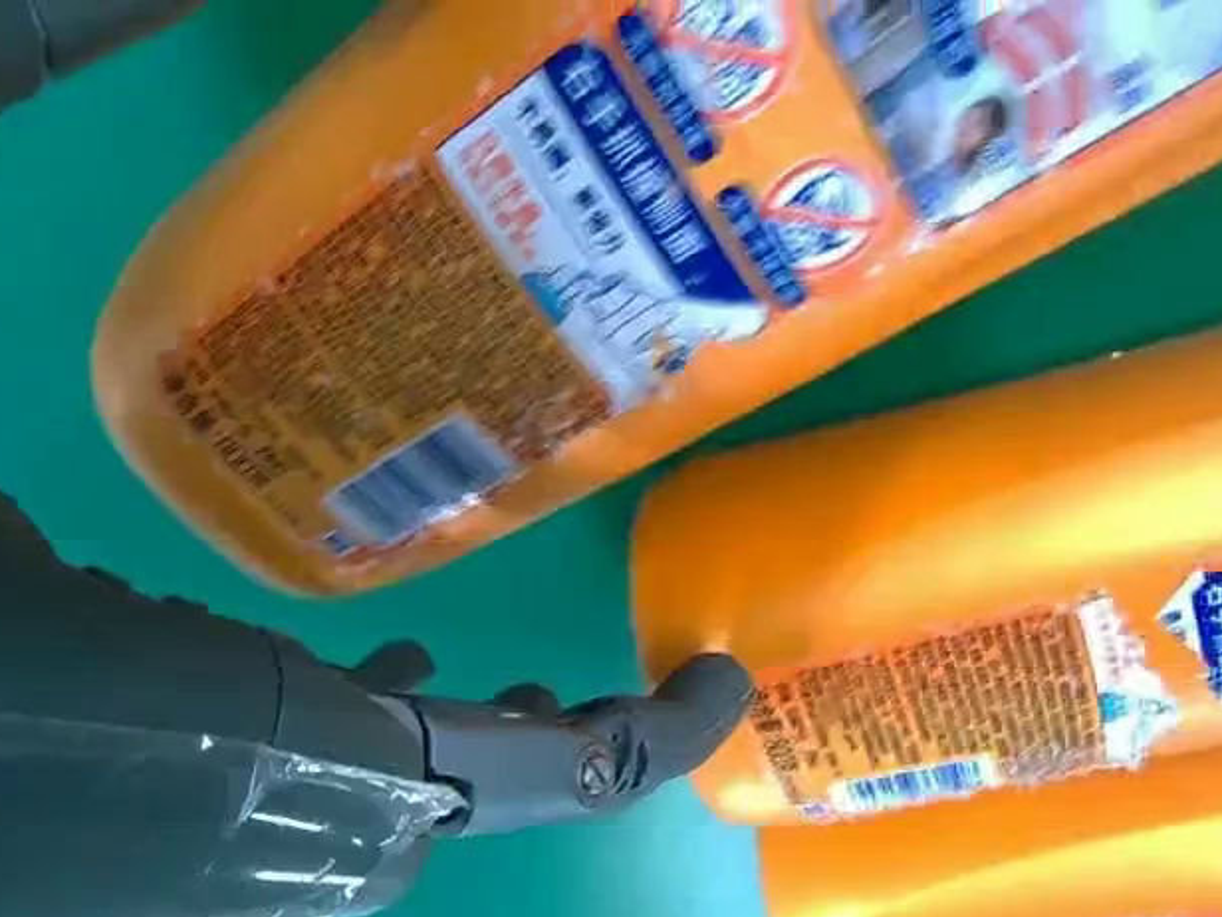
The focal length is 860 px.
Input: What does the label at pixel (1022,699) measure lengthwise?
A. 5.2 inches
B. 1.0 inches
C. 1.7 inches
D. 2.9 inches
Output: D
